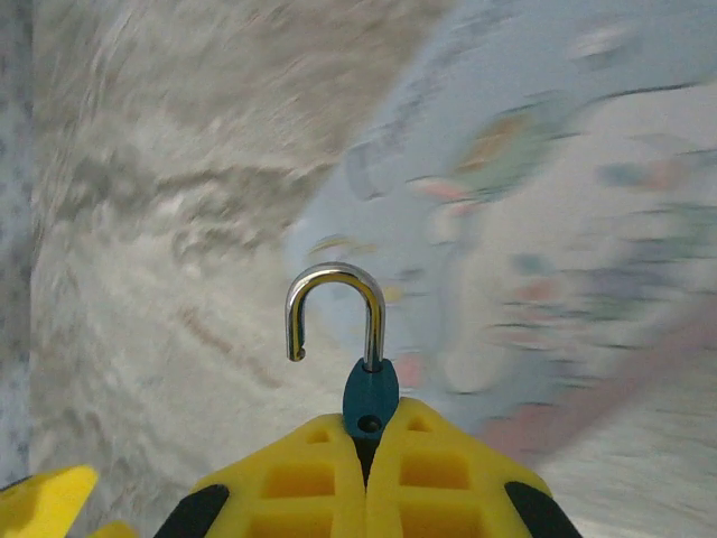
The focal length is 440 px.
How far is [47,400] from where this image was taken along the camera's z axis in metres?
0.490

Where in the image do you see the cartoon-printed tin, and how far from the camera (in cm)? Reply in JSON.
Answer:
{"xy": [560, 202], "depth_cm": 12.9}

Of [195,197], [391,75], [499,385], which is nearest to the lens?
[499,385]

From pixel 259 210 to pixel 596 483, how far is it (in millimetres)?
250

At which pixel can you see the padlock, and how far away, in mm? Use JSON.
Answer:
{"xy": [370, 395], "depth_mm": 91}

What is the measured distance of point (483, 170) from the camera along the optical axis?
142 millimetres

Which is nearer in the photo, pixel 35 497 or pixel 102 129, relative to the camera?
pixel 35 497

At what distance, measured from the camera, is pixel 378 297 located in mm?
91

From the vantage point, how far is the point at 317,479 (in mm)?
72

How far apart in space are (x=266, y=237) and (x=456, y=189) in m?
0.184

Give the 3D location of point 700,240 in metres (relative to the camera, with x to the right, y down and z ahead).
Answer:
(0.086, -0.007, 0.109)

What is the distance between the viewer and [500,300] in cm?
13.7

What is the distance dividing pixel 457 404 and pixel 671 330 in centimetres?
9.8

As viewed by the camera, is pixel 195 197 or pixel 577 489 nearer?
pixel 577 489

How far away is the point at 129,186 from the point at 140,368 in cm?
16.9

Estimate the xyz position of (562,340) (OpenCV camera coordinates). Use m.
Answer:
(0.059, 0.021, 0.126)

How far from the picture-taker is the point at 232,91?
0.330 meters

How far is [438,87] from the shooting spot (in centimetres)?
15.2

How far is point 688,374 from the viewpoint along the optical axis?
0.169 metres
